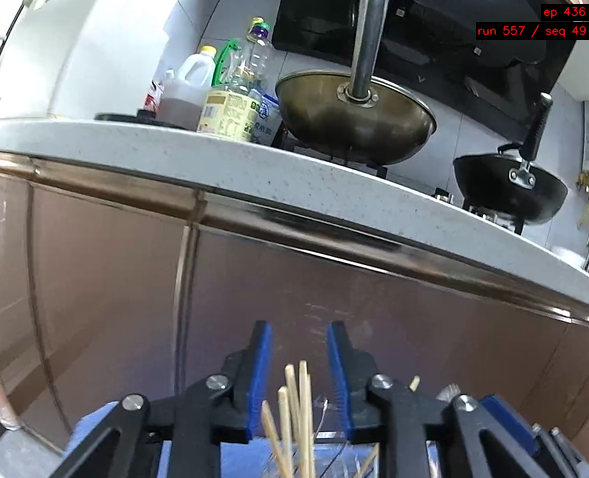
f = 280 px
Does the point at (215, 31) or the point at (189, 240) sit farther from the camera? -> The point at (215, 31).
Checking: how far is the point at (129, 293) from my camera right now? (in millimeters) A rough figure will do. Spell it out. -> Two hundred sixty-six millimetres.
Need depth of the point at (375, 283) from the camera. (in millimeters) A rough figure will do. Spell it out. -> Two hundred sixty-two millimetres.
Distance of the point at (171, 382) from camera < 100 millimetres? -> No.
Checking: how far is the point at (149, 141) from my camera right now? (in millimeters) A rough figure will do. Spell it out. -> Two hundred twenty-eight millimetres.
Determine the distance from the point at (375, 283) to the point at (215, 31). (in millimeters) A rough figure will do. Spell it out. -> Nine hundred fourteen millimetres.
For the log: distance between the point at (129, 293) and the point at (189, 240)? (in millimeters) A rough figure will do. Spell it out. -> One hundred millimetres.
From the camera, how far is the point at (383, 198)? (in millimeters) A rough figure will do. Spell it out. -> Two hundred thirty-eight millimetres.
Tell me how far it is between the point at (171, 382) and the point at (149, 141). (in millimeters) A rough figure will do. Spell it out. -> Two hundred seventy-four millimetres.
